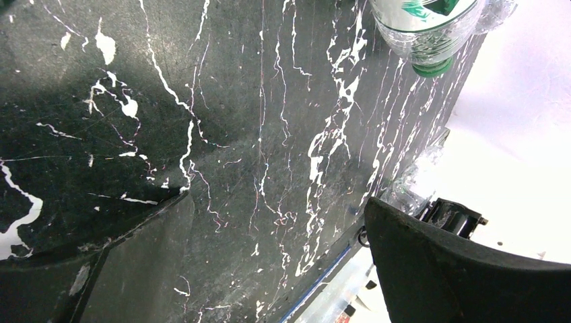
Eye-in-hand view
The depth at the spot at (464, 29) is 17.2 centimetres.
Between the spot at (224, 36) and the spot at (76, 27), the nearer to the camera turns out to be the spot at (76, 27).
As far as I can tell, the spot at (95, 270) is 7.3 centimetres from the camera.
Along the camera's viewing axis, the spot at (330, 299) is 59.1 centimetres out.
From the spot at (464, 29) to the spot at (95, 270) it is 21.5 centimetres.
The camera is separated from the spot at (29, 90) by 8.2 centimetres.
Straight-line distance, the spot at (76, 27) to the spot at (29, 90): 2.2 centimetres.
